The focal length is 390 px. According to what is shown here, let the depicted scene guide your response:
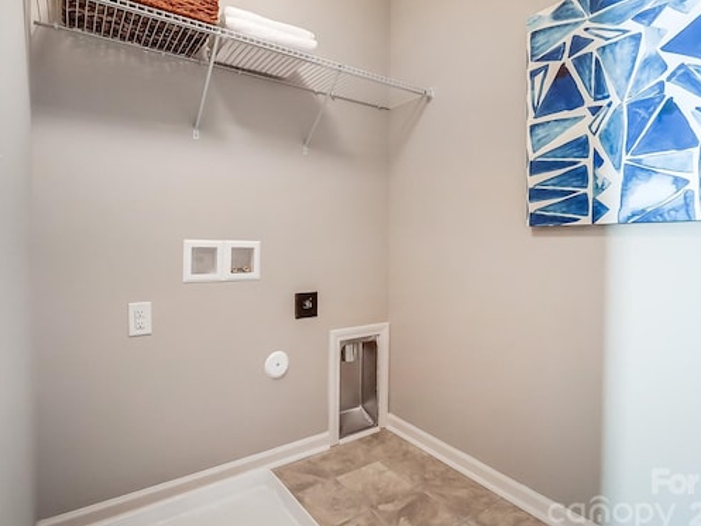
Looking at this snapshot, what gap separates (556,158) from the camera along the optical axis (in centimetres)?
142

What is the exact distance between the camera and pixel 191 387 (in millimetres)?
1618

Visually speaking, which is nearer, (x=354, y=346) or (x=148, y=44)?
(x=148, y=44)

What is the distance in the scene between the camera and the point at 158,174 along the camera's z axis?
1505mm

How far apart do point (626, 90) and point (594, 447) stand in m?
1.20

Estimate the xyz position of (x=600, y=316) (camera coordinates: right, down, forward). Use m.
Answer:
(0.85, 0.18, 1.35)

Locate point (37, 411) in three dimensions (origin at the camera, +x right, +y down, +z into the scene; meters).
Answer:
(-1.06, 0.50, 1.32)

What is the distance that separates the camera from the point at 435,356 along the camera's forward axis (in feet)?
6.43

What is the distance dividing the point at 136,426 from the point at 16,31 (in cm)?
134

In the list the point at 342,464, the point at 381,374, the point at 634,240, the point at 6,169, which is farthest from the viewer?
the point at 381,374

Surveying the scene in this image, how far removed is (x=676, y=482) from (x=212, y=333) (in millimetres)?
1674

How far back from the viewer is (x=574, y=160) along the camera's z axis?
1368mm

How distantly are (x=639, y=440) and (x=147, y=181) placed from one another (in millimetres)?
1940

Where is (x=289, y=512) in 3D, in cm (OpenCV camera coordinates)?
(-25, 100, 159)

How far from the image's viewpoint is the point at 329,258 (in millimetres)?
1975

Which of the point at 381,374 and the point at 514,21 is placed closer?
the point at 514,21

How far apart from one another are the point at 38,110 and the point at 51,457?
47.0 inches

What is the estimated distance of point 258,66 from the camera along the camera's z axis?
1.65m

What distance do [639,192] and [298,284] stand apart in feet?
4.49

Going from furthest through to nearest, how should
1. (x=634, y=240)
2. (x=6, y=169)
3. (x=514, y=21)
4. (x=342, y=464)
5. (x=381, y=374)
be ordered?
1. (x=381, y=374)
2. (x=342, y=464)
3. (x=514, y=21)
4. (x=634, y=240)
5. (x=6, y=169)

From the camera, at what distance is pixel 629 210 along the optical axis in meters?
1.24

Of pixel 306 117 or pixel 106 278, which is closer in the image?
pixel 106 278

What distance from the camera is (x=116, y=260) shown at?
4.71ft
